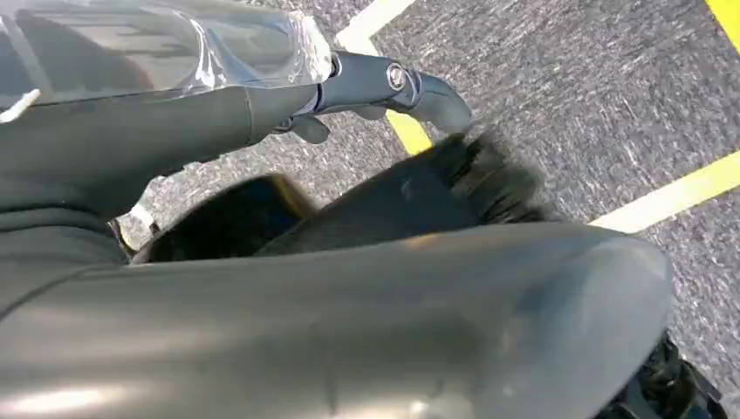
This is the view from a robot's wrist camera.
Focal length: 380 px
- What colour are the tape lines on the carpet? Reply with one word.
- Yellow
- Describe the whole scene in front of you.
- Large, smooth grey robot parts fill much of the view, with clear plastic over the one at the upper left. Between and beyond them are some dark objects, one with a blurry, bristly-looking end. Underneath is a speckled grey carpet with strips of bright tape.
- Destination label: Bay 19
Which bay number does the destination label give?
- Bay 19
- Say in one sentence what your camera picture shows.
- It shows smooth dark grey robot parts, including a finger-like piece, close to the camera above a carpeted floor marked with tape.
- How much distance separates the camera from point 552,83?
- 514 millimeters
